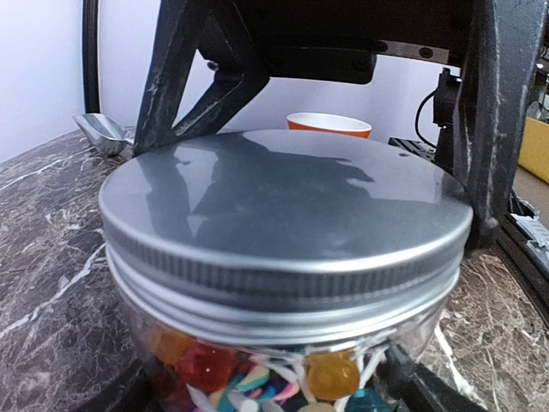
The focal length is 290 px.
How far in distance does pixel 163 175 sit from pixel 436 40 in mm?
108

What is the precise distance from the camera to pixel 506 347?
0.123 meters

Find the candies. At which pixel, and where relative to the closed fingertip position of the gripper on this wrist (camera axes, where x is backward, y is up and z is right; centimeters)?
[258, 378], offset (4.8, 2.5, -0.4)

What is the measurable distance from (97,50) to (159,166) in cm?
74.9

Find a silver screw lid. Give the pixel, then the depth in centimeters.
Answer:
(283, 197), 5.4 centimeters

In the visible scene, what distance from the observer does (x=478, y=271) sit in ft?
0.623

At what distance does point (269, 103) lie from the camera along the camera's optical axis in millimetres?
595

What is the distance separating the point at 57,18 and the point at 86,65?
15.2cm

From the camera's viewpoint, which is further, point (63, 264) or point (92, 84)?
point (92, 84)

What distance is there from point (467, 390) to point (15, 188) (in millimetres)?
476

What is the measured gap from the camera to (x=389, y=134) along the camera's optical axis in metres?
0.591

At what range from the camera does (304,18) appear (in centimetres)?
10.3

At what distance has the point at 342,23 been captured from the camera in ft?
0.324

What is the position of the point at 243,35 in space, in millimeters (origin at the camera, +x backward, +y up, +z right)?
(-111, 73, -10)

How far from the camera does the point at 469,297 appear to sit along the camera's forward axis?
0.166m

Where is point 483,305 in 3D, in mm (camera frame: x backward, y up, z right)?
(-156, -67, 148)

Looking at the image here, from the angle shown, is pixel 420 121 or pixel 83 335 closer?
pixel 83 335

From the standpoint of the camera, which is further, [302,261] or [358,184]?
[358,184]

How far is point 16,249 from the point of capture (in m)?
0.181
